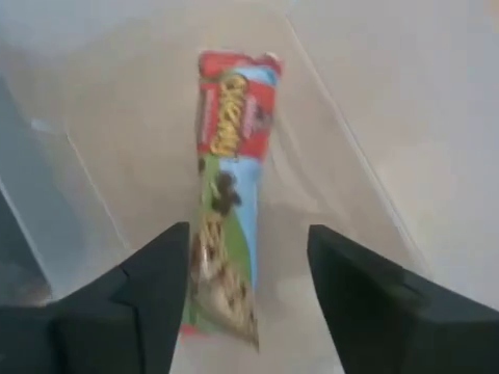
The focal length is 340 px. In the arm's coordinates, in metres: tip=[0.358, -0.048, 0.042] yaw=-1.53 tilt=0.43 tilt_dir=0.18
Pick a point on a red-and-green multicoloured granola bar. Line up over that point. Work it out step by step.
Red-and-green multicoloured granola bar: at (230, 187)
Spot straight below the gripper: (247, 239)
Error right in the image ≈ -0.006 m
Error up in the image ≈ 0.019 m
Image right, in the arm's axes = (cos(yaw), sin(yaw)) = (cos(-1.53), sin(-1.53)) = (0.041, -0.999)
Image up, in the arm's axes = (-sin(yaw), cos(yaw)) = (0.999, 0.041)
Move = error right · image right + error up · image up = -0.006 · (0.041, -0.999) + 0.019 · (0.999, 0.041) = (0.019, 0.007) m
Target = tip + move = (0.358, -0.048) + (0.019, 0.007) = (0.377, -0.041) m
Length of the move = √(0.019² + 0.007²) = 0.02025 m
Lined up before moving (within 0.02 m)? 0.02025 ≥ 0.02, so no
